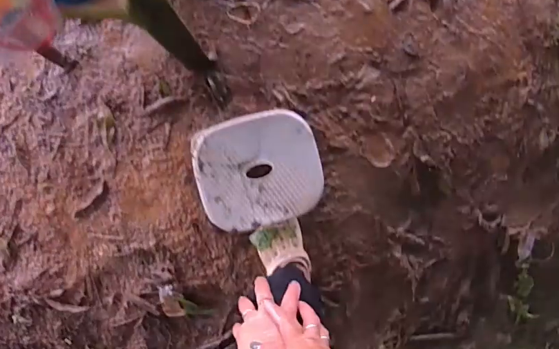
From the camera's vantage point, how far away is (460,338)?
1250 mm

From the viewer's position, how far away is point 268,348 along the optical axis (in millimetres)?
509

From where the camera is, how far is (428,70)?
1061 millimetres

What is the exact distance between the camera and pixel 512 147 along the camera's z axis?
112.4cm

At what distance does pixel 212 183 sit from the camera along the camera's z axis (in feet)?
2.812

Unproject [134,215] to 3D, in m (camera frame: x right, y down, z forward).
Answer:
(-0.368, 0.106, 1.033)

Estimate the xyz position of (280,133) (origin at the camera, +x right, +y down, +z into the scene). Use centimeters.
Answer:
(0.3, -8.4, 88.1)

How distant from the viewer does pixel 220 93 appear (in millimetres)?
1026

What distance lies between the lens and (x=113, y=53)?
1.004 metres

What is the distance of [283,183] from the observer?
89.7 cm

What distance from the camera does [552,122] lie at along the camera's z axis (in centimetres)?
111.2

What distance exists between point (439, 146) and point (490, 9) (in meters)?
0.434

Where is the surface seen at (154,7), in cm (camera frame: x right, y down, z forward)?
(-20.4, -28.7, 66.1)

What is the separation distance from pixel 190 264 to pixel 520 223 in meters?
1.009
